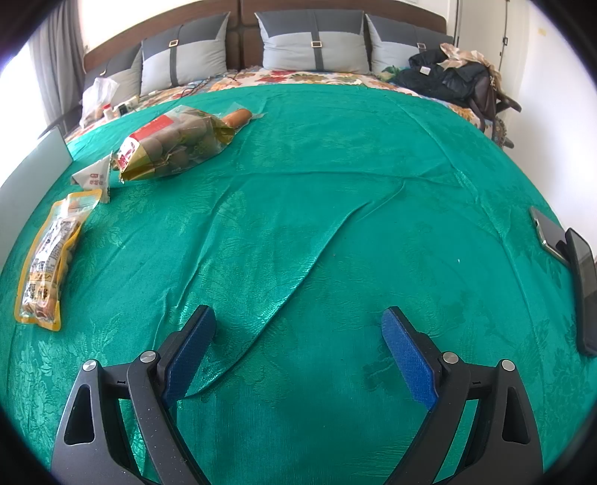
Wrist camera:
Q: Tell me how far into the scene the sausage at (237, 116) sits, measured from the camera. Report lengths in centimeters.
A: Approximately 25.3 centimeters.
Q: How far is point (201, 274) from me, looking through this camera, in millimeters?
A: 133 millimeters from the camera.
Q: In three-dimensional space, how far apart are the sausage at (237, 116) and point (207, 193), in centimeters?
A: About 14.0 centimeters, straight-line.
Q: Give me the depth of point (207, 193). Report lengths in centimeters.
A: It's 18.1 centimeters away.
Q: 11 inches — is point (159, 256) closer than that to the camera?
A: Yes
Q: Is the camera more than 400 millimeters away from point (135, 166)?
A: No
